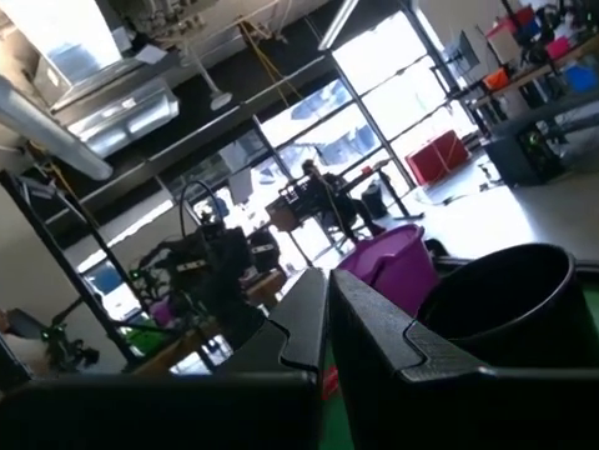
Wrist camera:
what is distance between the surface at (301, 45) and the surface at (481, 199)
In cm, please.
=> roughly 263.3 centimeters
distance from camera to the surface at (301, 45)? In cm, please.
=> roughly 469.9 centimeters
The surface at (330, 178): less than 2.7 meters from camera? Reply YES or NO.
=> NO
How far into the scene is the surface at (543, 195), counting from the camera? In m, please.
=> roughly 3.196 meters
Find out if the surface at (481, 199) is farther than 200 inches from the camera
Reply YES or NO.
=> NO
